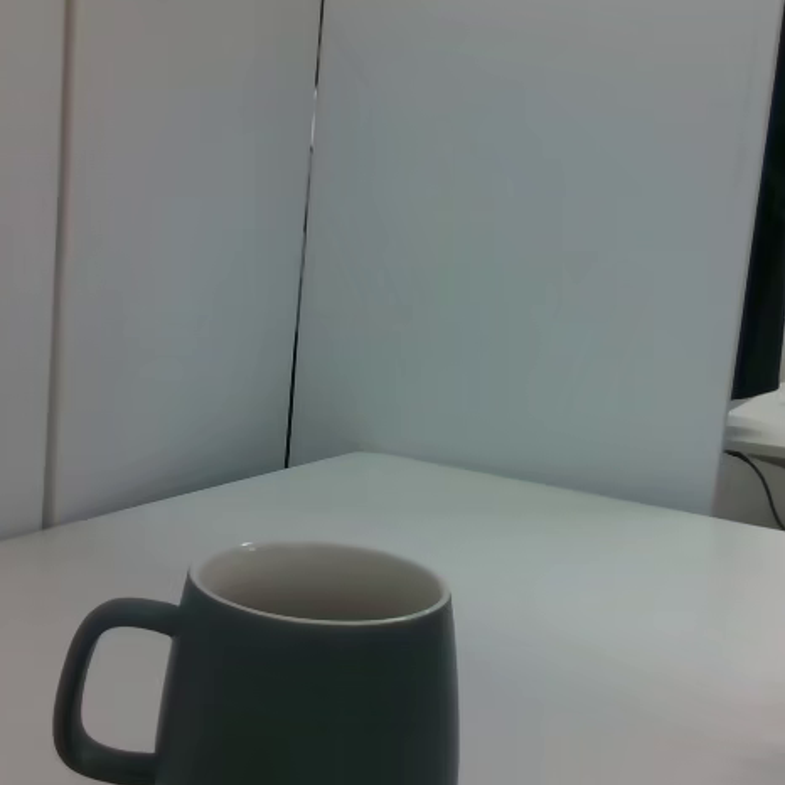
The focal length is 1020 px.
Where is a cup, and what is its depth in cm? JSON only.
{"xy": [314, 672], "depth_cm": 26.8}
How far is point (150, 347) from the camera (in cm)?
72.2
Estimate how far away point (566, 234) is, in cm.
84.6
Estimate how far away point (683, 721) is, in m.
0.437
